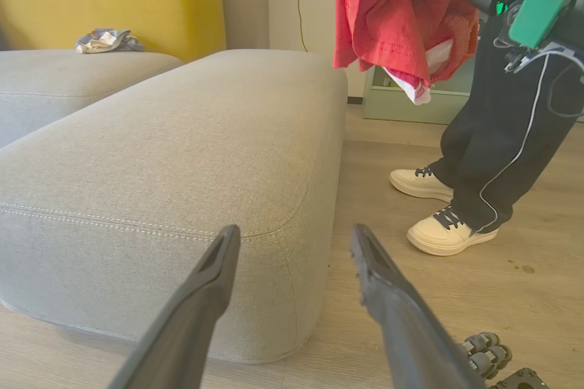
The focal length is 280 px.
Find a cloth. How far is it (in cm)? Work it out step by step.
Position in the image: (101, 41)
Opposite edges: (77, 41), (137, 38)
Size in pixels = sqrt((137 - 77)^2 + (41 - 38)^2) = 60 px
True size ≈ 19.1 cm
Depth = focal length * true size / size in pixels = 280 * 19.1 / 60 = 89.1 cm
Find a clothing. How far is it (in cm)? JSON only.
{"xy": [388, 29], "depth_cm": 23.0}
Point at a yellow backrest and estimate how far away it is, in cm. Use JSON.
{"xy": [178, 26], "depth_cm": 102.8}
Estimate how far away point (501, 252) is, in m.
0.792
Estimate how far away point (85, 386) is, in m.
0.476
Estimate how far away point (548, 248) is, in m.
0.814
